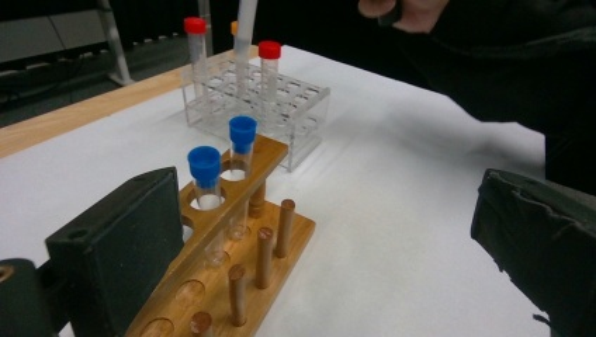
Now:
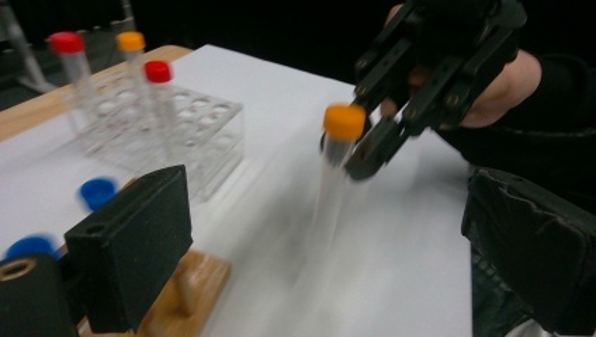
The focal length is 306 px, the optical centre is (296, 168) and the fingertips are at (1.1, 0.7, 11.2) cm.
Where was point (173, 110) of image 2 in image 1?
[274, 86]
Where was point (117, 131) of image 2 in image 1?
[221, 104]
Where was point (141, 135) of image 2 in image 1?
[241, 108]
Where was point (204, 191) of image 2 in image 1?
[290, 163]
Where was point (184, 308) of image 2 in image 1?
[279, 249]
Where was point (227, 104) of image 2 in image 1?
[315, 89]
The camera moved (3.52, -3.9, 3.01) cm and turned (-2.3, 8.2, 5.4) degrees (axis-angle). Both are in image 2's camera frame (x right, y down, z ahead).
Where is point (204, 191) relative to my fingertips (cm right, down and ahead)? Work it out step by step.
In image 1: (290, 163)
Lens distortion: small
Without the rotation = (290, 163) rotated by (2.3, -8.2, -5.4) degrees = (245, 153)
Disparity in x = 245 - 204 = 41 px
Pixels from centre = 245 - 296 = -51 px
Depth = (focal length · move right - pixels from centre · move ahead) / disparity = (306 · 3.52 - (-51) · 3.01) / 41 = (1077.12 - (-153.51)) / 41 = 1230.63 / 41 = 30.0 cm
Right of the camera = (x - centre x) · depth / focal length = (204 - 296) · 30.0 / 306 = -9.0 cm
Down from the camera = (y - centre y) · depth / focal length = (191 - 168) · 30.0 / 306 = 2.3 cm
Offset = (right, down, depth) - fingertips = (-9.0, 2.3, 30.0) - (1.1, 0.7, 11.2) = (-10.1, 1.6, 18.8) cm
Is that point where the fingertips would close? no
